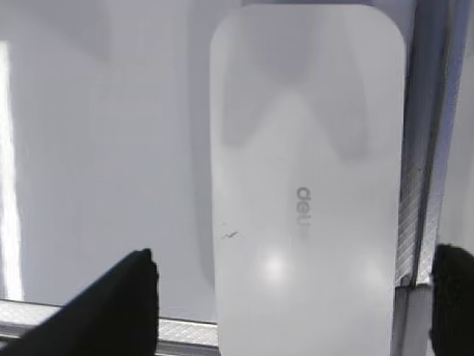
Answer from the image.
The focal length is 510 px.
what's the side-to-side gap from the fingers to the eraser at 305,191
0.6 cm to the right
